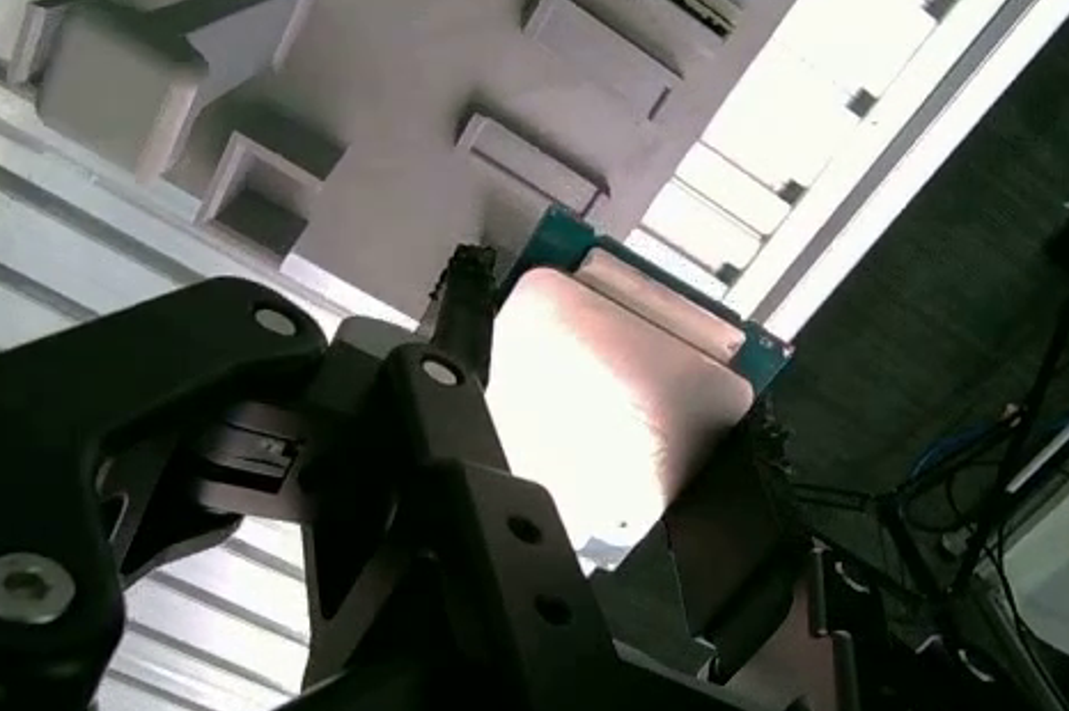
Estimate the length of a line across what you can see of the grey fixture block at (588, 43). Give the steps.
Physical size ≈ 5.4 cm
Edge pixels: (535, 4), (664, 100)
Size in the image = √((664 − 535)² + (100 − 4)²) = 161 px
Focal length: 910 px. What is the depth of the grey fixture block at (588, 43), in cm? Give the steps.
Depth = focal length × physical size / size in the image = 910 × 5.4 / 161 = 30.5 cm
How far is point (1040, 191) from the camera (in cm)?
118.8
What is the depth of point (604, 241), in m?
0.133
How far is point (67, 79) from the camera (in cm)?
19.4
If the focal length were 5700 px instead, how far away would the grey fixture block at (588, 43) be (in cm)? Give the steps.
Depth = focal length × physical size / size in the image = 5700 × 5.4 / 161 = 191.2 cm
